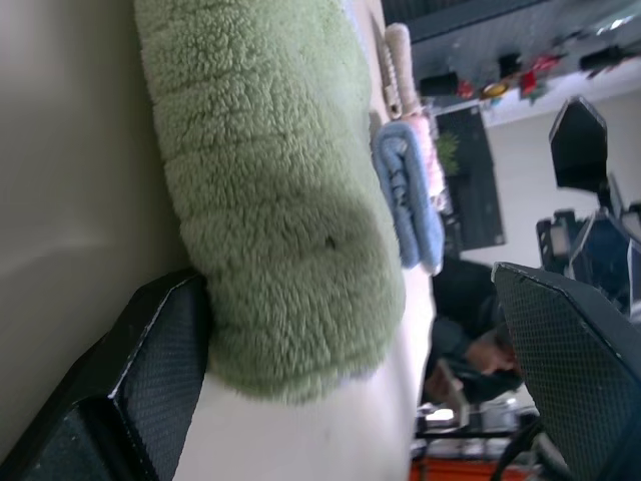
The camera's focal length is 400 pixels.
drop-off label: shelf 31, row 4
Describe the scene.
A fuzzy green cloth lies on a pale surface between two dark, textured gripper fingers. Beyond it are a blue folded cloth and some pink and beige ones. The blurry background shows a room with a person, dark equipment and something orange.
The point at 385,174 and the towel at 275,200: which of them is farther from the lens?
The point at 385,174.
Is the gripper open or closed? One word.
Open
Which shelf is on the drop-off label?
The drop-off label says shelf 31.
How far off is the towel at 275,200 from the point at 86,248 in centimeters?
3.5 cm.
